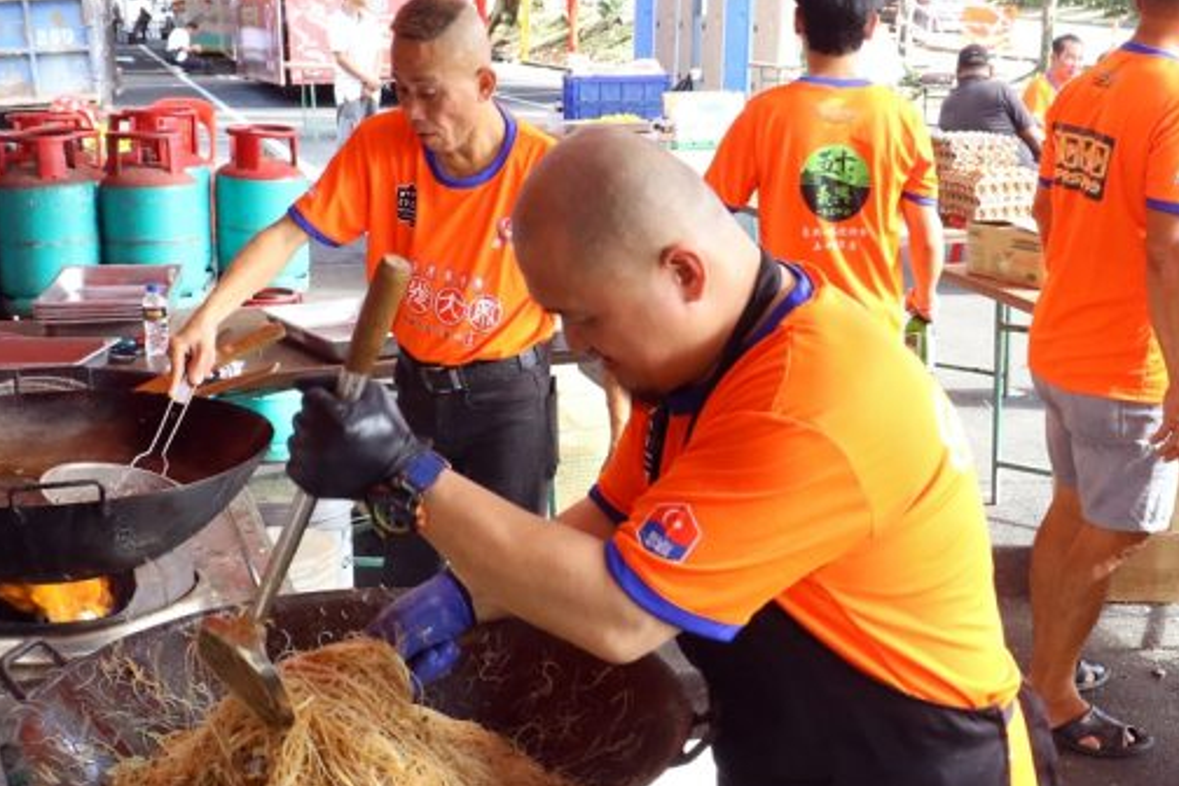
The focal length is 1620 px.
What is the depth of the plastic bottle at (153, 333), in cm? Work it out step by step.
Opposite edges: (156, 283), (156, 371)
Real size ≈ 22.6 cm
Size in the image = 371 − 283 = 88 px
Depth = focal length × real size ÷ size in the image = 1620 × 22.6 ÷ 88 = 416.0 cm
